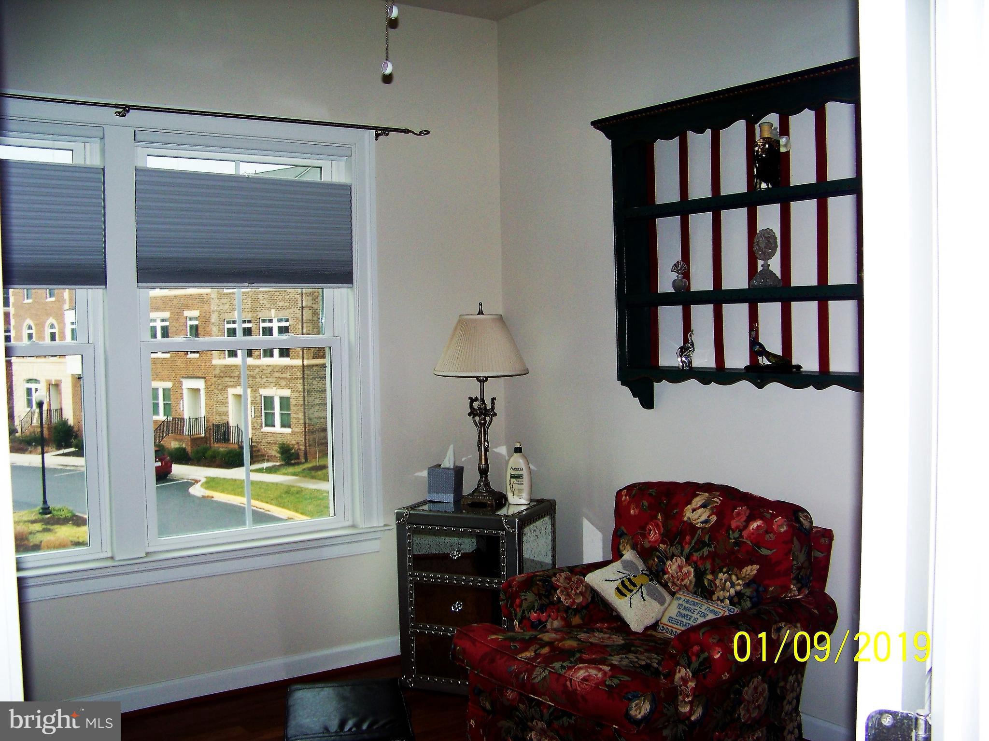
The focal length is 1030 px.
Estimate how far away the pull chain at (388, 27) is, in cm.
210.0
